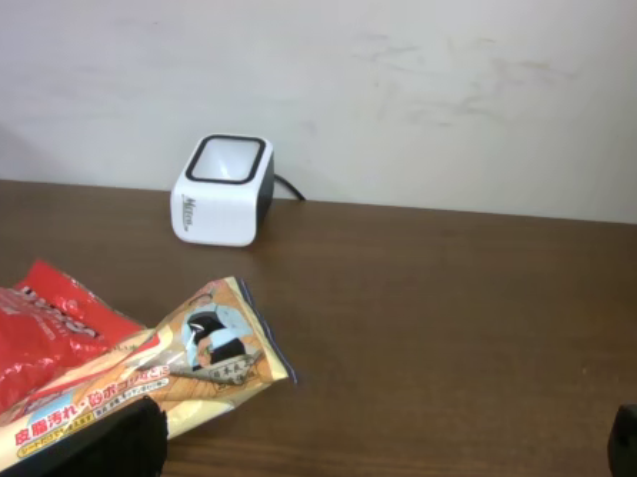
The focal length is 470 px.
Query: I need the distance from the fingertips to the red snack packet located at (6, 336). Reply in plain English.
Result: The distance from the fingertips to the red snack packet located at (6, 336) is 29.2 centimetres.
Query: Along the line the hand is pointing, how far ahead of the fingertips does the white barcode scanner located at (223, 189) lie? Reply in plain English.
Result: The axial distance from the jaws to the white barcode scanner located at (223, 189) is 39.1 centimetres.
Query: Quick one: lateral offset from the jaws to the white barcode scanner located at (223, 189)? Reply in plain English.
Result: To line the gripper up with the white barcode scanner located at (223, 189), it needs to move 17.0 centimetres left.
